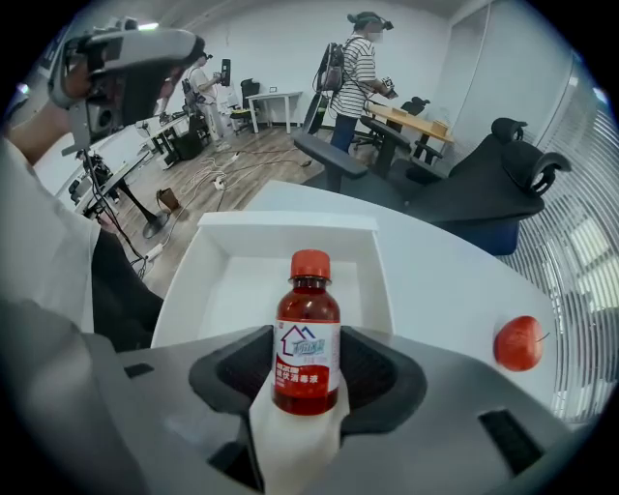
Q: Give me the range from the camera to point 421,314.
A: 13.5 centimetres.
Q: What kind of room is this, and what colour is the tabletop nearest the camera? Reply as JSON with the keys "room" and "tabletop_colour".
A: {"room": "office or workspace", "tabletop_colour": "white"}
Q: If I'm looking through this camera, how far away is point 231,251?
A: 15.5 centimetres.
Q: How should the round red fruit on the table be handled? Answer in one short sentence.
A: Grip it gently around its sides so that it doesn't bruise or roll away.
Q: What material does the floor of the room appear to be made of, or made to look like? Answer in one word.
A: Wood
